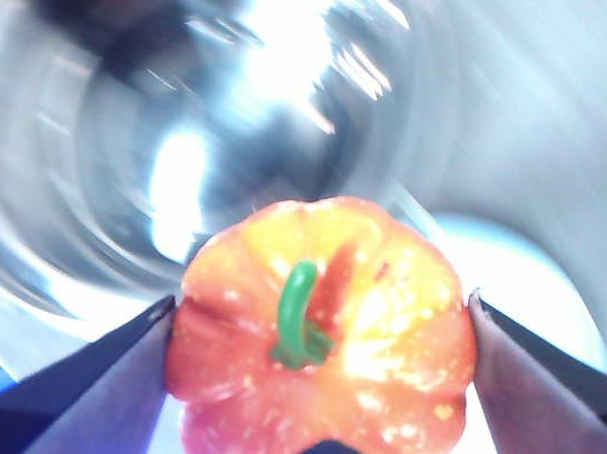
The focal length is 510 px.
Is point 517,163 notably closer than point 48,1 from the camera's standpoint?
No

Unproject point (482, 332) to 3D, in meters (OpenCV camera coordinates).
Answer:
(0.037, 0.022, 0.106)

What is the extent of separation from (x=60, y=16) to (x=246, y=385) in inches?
10.60

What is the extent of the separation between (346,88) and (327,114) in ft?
0.08

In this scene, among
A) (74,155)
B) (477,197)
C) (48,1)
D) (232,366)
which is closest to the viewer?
(232,366)

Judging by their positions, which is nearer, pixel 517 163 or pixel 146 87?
pixel 146 87

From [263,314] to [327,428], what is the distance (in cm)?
2.5

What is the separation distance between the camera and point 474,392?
115 millimetres

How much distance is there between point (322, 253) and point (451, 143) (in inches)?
11.06

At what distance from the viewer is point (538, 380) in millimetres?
83

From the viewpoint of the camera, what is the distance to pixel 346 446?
0.272 ft

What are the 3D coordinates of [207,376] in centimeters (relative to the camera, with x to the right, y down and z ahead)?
(-1.9, 3.0, 10.3)

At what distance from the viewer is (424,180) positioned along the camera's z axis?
359 mm

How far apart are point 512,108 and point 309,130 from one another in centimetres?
15.0

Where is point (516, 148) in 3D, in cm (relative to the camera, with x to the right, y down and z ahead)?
(15.2, -5.6, 35.9)

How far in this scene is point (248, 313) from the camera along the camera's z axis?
0.343 feet

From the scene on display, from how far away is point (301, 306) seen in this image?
3.86 inches

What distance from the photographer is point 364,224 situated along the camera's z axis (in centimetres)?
11.1

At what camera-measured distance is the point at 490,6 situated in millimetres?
366

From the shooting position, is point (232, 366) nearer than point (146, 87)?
Yes

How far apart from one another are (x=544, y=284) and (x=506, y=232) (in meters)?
0.04

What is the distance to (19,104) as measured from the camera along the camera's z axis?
0.958ft

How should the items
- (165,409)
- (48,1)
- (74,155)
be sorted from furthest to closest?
(74,155) > (48,1) > (165,409)
